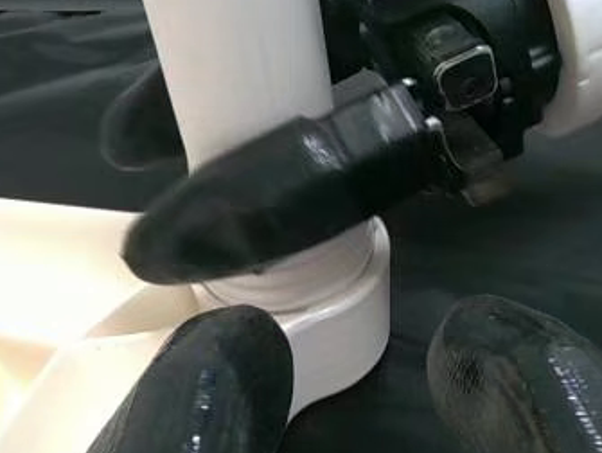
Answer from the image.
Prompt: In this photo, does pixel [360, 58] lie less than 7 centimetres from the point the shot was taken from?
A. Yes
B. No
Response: B. No

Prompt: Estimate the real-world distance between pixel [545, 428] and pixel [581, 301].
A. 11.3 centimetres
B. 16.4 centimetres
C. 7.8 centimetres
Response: B. 16.4 centimetres

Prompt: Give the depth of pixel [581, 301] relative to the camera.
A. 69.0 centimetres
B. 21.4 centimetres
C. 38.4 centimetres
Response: B. 21.4 centimetres

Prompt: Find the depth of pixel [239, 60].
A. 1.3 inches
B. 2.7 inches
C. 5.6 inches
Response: C. 5.6 inches

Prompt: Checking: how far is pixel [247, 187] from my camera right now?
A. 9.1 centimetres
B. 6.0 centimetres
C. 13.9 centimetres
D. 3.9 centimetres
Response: C. 13.9 centimetres

